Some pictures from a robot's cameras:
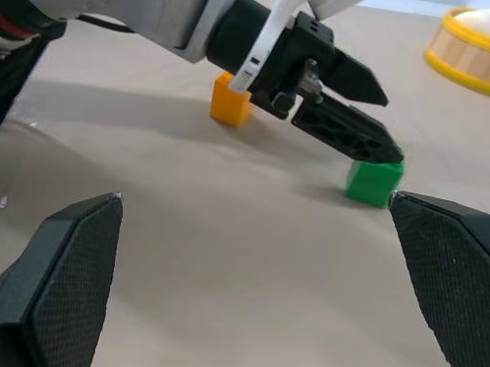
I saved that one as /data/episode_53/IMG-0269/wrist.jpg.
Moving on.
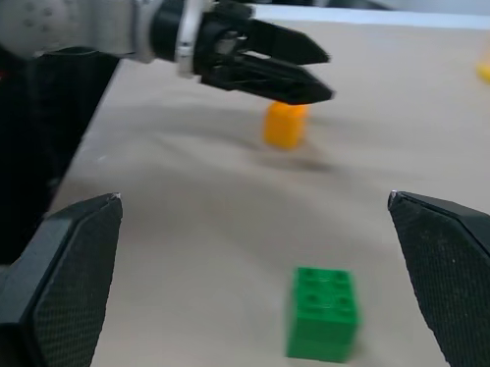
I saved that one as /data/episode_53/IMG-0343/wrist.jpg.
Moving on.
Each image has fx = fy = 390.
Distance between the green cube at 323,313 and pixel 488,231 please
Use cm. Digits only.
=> 11.7
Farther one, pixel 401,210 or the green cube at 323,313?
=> green cube at 323,313
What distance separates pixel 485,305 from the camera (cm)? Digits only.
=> 7.1
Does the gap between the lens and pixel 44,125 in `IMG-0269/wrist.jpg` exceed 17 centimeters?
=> Yep.
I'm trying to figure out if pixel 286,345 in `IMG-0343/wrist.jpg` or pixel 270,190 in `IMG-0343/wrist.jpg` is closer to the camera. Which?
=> pixel 286,345 in `IMG-0343/wrist.jpg`
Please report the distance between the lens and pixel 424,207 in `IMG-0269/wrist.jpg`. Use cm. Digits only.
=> 9.1
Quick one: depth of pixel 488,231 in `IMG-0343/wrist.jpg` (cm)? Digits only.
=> 7.7
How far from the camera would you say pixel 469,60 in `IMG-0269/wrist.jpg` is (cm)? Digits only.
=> 51.1
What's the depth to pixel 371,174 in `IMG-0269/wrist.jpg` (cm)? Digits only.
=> 28.1
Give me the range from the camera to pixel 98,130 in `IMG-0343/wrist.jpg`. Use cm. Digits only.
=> 36.3
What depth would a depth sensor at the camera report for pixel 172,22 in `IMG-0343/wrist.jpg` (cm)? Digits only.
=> 26.7
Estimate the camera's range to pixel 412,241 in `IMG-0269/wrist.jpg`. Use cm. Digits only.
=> 9.6
